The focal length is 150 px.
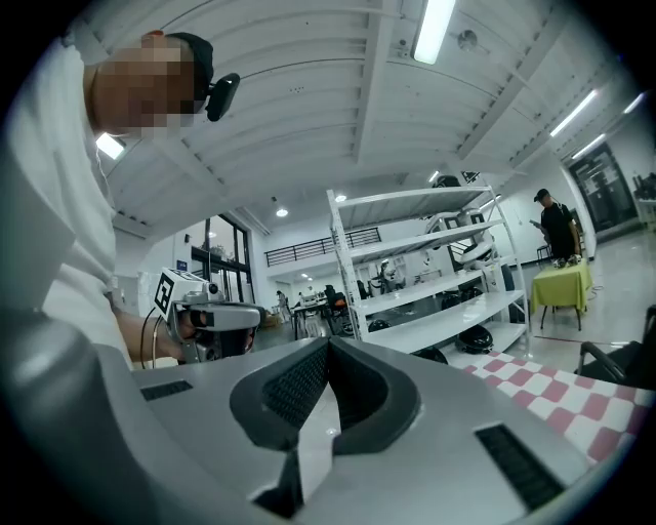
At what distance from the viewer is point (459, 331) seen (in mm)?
985

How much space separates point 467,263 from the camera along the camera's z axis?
1274 millimetres

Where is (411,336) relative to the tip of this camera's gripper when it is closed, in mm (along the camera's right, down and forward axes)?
(714, 590, 1063)

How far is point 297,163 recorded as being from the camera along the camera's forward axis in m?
1.88

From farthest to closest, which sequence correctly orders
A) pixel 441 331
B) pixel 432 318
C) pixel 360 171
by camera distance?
1. pixel 360 171
2. pixel 432 318
3. pixel 441 331

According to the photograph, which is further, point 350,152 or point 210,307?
point 350,152

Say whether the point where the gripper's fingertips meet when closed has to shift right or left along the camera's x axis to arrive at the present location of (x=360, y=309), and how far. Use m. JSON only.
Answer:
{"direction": "right", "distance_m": 0.222}

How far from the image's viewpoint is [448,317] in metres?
1.32

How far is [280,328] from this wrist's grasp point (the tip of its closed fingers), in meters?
5.81

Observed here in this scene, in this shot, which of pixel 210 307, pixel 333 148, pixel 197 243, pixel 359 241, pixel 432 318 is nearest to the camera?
pixel 210 307

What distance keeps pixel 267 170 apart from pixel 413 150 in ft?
7.24

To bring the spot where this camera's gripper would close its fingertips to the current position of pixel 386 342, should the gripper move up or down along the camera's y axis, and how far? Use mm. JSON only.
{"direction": "down", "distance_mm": 640}

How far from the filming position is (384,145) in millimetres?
1799

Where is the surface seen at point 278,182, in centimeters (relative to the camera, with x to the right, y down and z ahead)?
(-67.9, -106.8, 188.3)

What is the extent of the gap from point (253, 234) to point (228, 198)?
5234 mm

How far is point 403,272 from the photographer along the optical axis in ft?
17.86

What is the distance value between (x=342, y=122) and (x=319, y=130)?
0.28m

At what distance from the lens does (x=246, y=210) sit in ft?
18.26

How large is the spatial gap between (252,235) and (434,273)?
7112 millimetres

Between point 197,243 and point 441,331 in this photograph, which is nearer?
point 441,331

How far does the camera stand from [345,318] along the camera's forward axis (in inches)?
182.86

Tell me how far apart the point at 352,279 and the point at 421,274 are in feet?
13.67

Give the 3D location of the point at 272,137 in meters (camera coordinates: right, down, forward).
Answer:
(-0.635, -1.383, 1.401)

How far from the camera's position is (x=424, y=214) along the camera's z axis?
5.984ft

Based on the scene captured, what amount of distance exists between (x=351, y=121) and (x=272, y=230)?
6510 mm

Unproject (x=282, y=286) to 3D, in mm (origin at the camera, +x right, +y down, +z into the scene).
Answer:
(-2292, 1202, 7372)

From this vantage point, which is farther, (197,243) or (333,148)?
(197,243)
